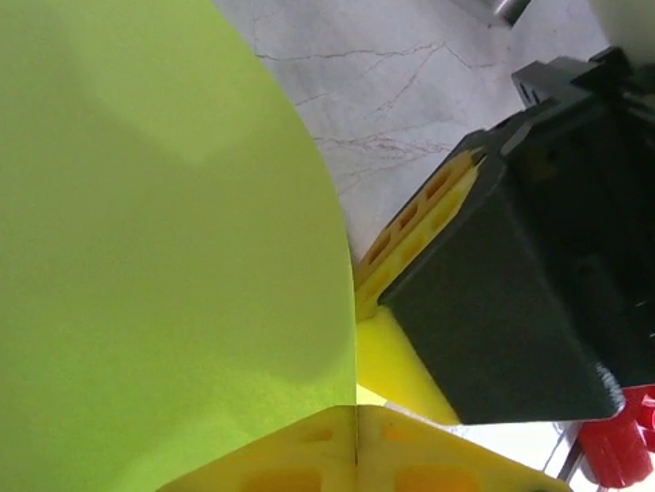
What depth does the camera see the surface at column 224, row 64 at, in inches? Looks like 5.3 in.
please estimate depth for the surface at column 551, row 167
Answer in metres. That's 0.101 m.
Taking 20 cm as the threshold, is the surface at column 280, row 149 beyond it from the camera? No
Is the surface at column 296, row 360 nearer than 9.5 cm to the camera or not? No
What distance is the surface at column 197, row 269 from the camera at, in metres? 0.127 m, roughly.
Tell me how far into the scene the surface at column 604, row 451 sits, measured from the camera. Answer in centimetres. I'd say 22.8 cm.
